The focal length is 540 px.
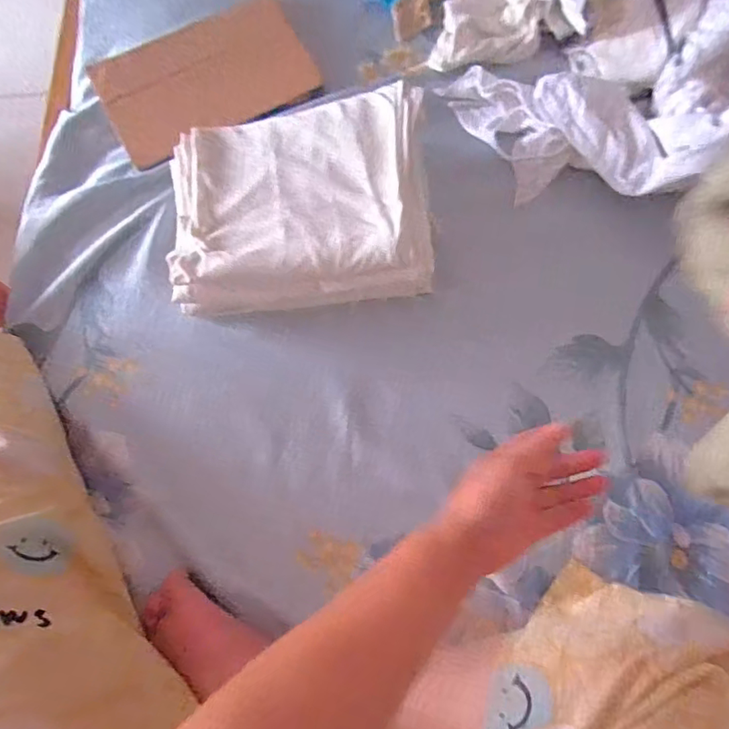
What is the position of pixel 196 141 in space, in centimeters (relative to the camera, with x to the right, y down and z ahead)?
(-17.9, -23.8, 58.7)

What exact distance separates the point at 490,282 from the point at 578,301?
0.098 metres

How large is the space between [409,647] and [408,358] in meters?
0.315

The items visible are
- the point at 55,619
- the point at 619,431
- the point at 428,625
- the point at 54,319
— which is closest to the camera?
the point at 428,625

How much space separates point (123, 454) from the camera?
54.9 centimetres

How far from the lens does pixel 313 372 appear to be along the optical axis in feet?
1.894

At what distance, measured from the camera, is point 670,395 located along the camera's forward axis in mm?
552

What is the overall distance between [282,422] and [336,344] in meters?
0.102

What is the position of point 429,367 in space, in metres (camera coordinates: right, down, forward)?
(0.070, 0.004, 0.578)

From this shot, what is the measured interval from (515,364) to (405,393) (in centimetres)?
12.5

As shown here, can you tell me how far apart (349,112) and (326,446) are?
345 millimetres

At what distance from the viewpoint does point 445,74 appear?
2.155 ft

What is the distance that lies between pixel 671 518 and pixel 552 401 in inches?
6.25

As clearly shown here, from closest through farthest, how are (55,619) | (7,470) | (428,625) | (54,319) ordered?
(428,625) < (55,619) < (7,470) < (54,319)

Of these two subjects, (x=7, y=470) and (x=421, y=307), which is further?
(x=421, y=307)

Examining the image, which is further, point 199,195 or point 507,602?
point 199,195

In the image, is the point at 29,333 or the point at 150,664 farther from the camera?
the point at 29,333

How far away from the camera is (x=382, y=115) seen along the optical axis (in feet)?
1.788

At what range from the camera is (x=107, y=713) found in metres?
0.389

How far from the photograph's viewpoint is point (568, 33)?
641 mm

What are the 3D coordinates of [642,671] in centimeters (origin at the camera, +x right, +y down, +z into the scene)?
(19.5, 21.5, 36.7)

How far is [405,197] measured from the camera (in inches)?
21.02

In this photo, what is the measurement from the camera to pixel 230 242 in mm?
543
